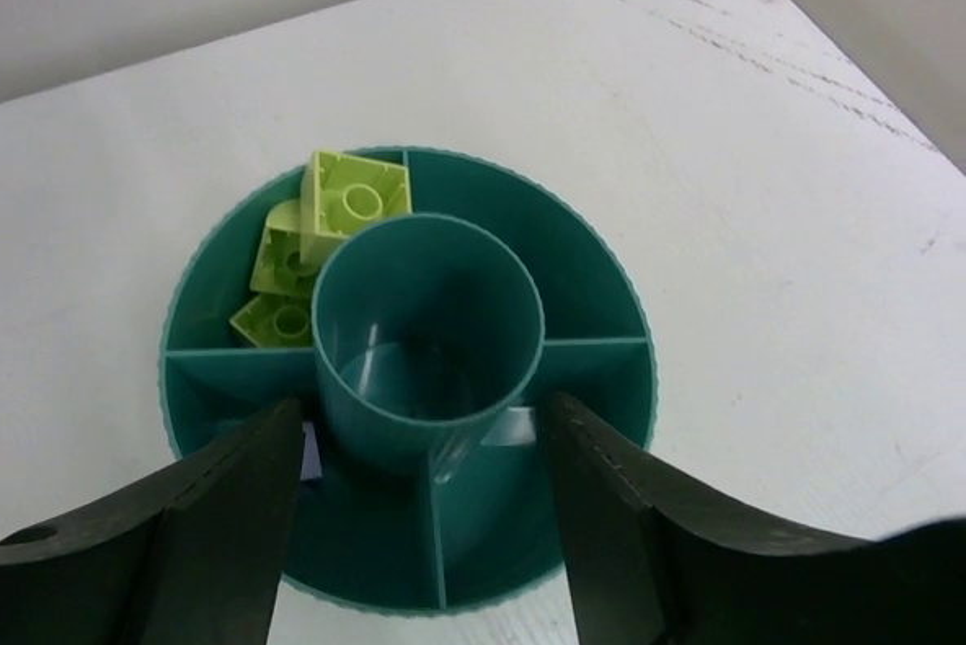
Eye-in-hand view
- the central cup distance (gripper tips) (centimetres): 9.3
